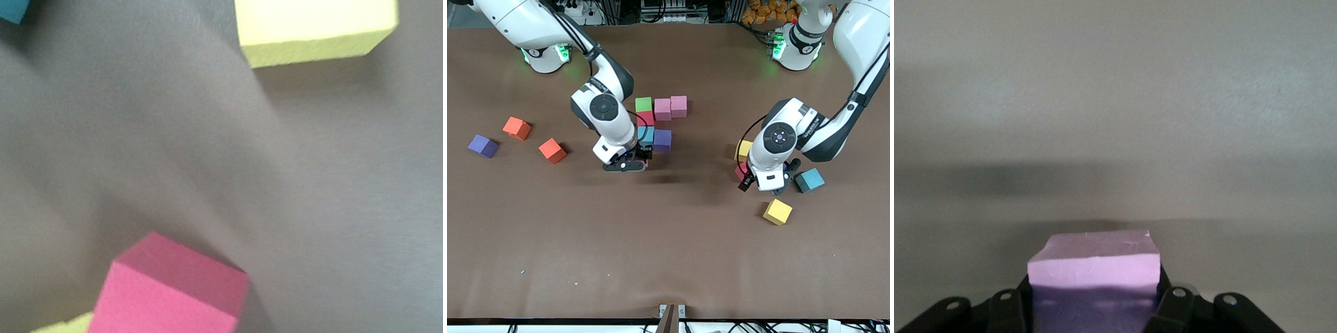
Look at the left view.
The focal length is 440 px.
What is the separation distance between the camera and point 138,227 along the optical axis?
0.25 metres

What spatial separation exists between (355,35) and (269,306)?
0.490 ft

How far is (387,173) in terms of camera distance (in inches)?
8.88

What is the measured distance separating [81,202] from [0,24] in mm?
108

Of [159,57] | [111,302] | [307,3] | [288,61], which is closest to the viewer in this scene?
[307,3]

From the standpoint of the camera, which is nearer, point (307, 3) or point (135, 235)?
point (307, 3)

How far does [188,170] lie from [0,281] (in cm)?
13.7

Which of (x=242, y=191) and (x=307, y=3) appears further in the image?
(x=242, y=191)

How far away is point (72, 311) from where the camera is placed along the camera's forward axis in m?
0.26

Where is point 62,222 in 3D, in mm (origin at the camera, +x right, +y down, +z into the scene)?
(-93, 33, 252)

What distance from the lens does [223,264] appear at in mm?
241

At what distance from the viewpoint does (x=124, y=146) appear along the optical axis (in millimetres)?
243

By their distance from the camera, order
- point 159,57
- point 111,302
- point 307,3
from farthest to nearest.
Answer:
point 159,57, point 111,302, point 307,3

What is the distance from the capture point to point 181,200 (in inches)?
9.51

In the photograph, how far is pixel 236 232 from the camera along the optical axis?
0.784 ft

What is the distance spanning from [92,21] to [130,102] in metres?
0.05

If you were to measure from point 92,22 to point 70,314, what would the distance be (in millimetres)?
169

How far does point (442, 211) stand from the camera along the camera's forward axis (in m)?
0.22

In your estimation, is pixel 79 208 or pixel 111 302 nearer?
pixel 111 302

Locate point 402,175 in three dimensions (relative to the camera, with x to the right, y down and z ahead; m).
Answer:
(0.094, 0.005, 0.225)

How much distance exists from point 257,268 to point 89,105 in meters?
0.13

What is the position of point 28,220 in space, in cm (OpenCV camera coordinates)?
(-11.4, 3.2, 25.5)

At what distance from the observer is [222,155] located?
0.776ft
